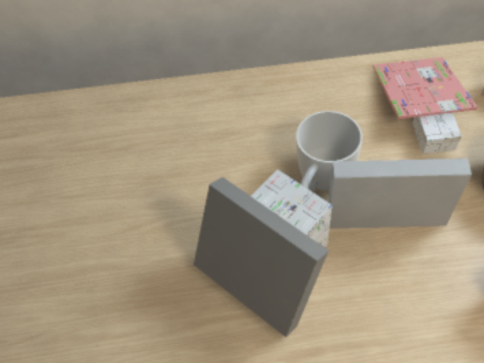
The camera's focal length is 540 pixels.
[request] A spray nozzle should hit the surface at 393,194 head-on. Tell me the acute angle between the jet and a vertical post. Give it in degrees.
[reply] 90 deg
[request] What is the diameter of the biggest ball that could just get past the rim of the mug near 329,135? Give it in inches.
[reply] 3.0in
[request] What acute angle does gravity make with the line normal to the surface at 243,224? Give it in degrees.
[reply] 66 deg
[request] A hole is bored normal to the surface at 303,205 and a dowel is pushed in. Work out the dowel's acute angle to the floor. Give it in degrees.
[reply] 90 deg
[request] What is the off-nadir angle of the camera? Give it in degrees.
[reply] 35 deg
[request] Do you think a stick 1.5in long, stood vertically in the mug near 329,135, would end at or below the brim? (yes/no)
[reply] Yes
